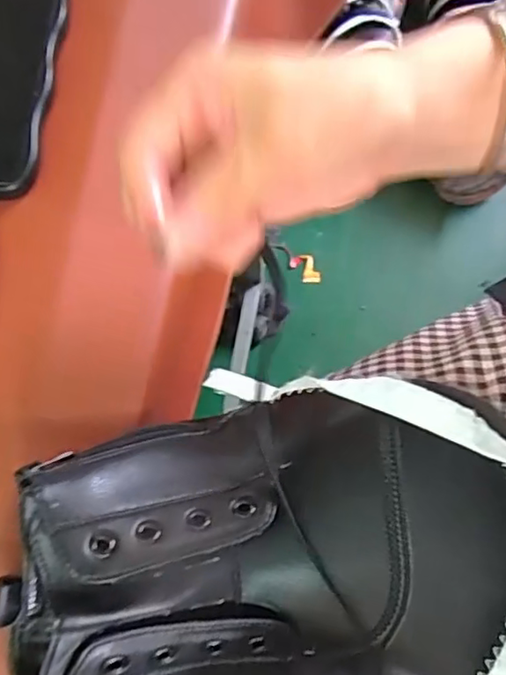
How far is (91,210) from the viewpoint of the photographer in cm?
29.9

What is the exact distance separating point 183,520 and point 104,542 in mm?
34

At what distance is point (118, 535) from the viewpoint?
230 mm

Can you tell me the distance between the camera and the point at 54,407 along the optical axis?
0.925ft

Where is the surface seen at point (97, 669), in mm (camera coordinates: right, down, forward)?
(-59, 126, 213)

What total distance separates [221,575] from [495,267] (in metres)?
0.915

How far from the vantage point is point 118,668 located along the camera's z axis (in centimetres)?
21.6

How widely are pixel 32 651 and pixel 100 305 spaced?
161 millimetres

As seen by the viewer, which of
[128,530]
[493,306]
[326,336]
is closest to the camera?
[128,530]

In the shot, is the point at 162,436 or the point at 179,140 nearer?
the point at 179,140

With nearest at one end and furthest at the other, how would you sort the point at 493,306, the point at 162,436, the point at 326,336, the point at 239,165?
1. the point at 239,165
2. the point at 162,436
3. the point at 493,306
4. the point at 326,336

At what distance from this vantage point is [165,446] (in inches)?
10.55

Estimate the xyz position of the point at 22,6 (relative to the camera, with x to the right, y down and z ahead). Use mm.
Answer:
(-127, -179, 341)

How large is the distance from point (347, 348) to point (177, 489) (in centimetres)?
88.2

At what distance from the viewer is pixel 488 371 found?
0.302 metres

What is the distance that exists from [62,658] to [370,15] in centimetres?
106.5

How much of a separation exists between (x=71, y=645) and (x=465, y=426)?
0.179 meters

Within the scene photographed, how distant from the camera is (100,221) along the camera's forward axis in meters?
0.297

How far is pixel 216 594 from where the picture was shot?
0.782 ft

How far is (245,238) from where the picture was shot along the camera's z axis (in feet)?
0.793

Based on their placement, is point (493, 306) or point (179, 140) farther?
point (493, 306)

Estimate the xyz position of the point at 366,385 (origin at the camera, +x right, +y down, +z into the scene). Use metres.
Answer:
(0.052, 0.023, 0.276)

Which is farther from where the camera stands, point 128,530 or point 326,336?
point 326,336
